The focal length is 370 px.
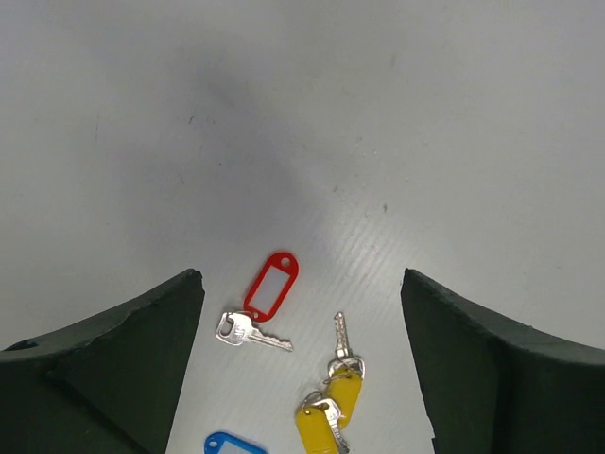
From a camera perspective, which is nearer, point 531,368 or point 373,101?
point 531,368

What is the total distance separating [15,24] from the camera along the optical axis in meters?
0.205

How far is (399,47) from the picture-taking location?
0.747ft

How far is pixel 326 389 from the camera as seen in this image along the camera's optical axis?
25.7cm

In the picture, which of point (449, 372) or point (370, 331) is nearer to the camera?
point (449, 372)

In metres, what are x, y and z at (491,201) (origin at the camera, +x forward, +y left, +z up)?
(0.249, -0.127, 0.019)

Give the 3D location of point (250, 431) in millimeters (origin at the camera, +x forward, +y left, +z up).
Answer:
(257, 37, -141)

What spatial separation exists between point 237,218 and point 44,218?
0.116 m

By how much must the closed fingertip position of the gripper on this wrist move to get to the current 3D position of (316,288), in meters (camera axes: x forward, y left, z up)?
(0.097, -0.009, -0.020)

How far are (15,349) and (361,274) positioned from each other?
0.658ft

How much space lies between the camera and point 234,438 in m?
0.256

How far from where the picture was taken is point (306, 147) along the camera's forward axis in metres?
0.231

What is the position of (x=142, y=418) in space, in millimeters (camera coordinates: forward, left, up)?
(95, 42, -49)

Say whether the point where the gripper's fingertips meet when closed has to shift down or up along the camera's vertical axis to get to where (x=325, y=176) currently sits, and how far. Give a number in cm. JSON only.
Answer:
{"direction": "up", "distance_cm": 5.2}

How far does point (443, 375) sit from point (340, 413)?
175 millimetres

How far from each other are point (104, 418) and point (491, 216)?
0.247 meters

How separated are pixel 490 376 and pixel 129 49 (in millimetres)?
238

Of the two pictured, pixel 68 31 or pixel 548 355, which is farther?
pixel 68 31

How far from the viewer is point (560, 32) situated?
0.236m

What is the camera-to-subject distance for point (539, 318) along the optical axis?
266mm

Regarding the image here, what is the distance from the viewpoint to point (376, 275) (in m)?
0.249

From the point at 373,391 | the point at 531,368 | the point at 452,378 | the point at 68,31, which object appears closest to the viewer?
the point at 531,368

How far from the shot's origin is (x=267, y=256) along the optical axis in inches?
9.43

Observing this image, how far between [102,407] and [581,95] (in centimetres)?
31.0

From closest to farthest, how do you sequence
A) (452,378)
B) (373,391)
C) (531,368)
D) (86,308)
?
(531,368) < (452,378) < (86,308) < (373,391)

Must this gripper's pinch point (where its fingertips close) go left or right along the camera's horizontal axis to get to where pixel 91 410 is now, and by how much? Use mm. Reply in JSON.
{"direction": "left", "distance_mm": 42}

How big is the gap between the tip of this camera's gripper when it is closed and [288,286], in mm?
96
